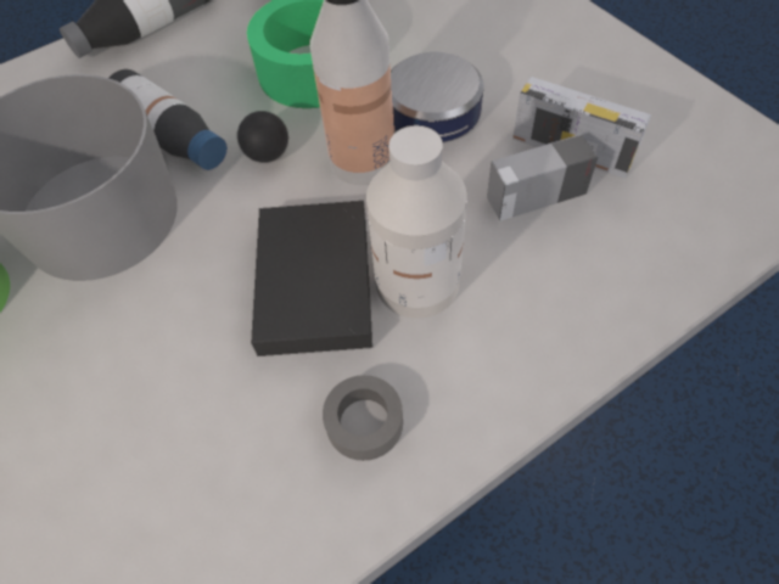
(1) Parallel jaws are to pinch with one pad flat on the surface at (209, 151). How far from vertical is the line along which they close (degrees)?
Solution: around 90 degrees
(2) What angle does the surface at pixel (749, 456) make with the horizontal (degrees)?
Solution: around 0 degrees
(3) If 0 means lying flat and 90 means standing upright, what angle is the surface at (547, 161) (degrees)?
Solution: around 0 degrees
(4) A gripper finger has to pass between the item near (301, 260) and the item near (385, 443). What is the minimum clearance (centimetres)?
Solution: around 2.9 centimeters
